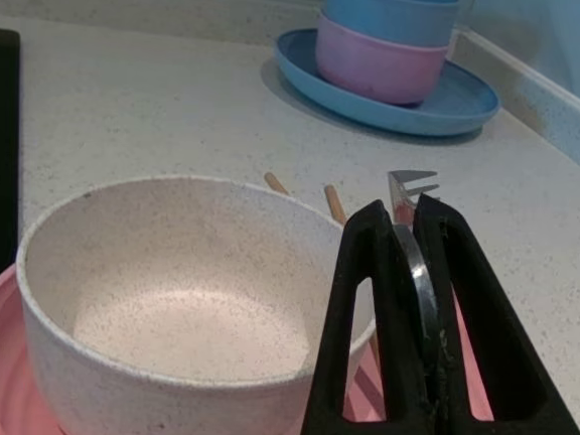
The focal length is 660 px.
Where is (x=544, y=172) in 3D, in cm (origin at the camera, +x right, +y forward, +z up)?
(20.4, 50.7, 3.6)

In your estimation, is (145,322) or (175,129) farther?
(175,129)

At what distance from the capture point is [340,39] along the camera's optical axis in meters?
0.531

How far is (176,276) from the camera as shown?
0.274 metres

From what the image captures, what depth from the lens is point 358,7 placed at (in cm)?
51.2

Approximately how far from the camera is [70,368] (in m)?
0.175

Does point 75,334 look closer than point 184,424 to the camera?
No

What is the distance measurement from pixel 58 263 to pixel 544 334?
0.228 m

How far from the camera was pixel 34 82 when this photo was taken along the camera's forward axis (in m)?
0.472

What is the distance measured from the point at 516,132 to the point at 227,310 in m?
0.409

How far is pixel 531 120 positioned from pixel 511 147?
83 millimetres

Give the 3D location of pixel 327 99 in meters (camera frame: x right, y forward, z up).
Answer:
(0.030, 0.512, 0.092)

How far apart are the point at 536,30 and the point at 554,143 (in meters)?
0.124

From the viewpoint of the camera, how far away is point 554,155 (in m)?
0.551

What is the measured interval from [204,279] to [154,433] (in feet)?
0.345

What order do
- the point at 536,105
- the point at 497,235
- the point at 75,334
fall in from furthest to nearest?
the point at 536,105 > the point at 497,235 > the point at 75,334

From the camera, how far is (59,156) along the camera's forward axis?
387 mm

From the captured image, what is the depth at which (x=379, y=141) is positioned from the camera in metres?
0.497

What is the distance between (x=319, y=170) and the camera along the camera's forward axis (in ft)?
1.418

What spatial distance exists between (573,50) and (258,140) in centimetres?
31.6

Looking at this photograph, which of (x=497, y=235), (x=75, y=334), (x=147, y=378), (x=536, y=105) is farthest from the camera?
(x=536, y=105)

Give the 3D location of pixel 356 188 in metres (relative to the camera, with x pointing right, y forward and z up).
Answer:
(0.043, 0.419, 0.018)
